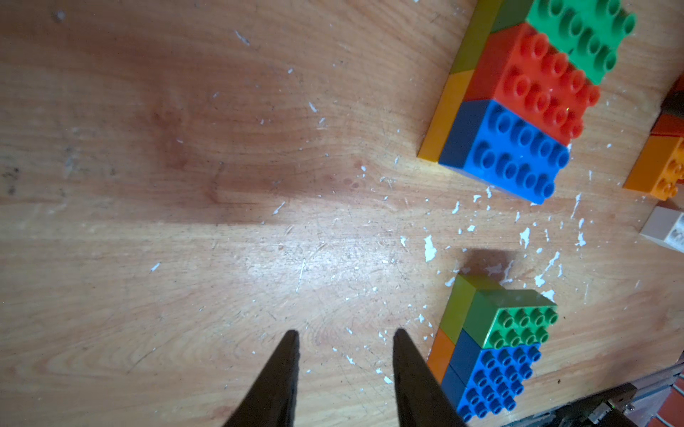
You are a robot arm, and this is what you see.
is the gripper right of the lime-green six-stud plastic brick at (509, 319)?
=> no
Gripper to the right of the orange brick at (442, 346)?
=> no
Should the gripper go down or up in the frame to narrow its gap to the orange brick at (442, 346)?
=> down
